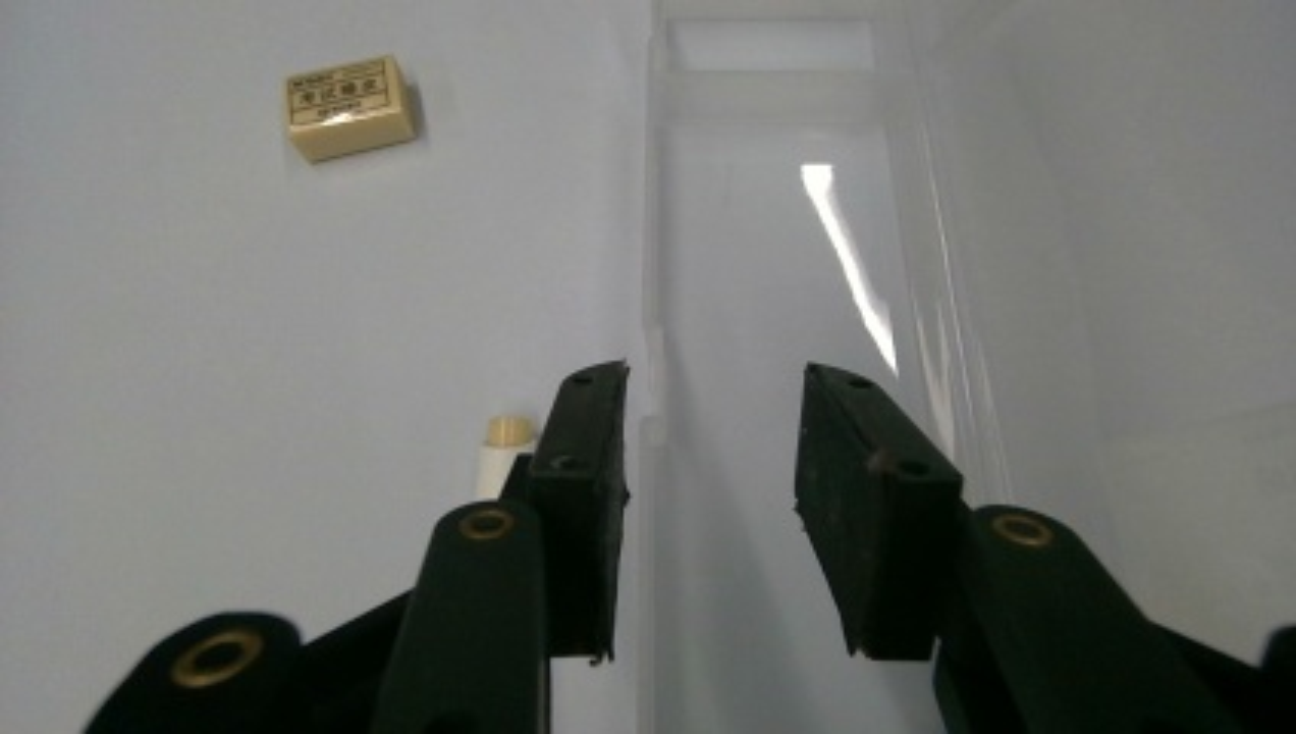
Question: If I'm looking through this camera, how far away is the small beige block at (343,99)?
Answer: Roughly 7 inches.

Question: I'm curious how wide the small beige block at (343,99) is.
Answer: That'd be about 1 inch.

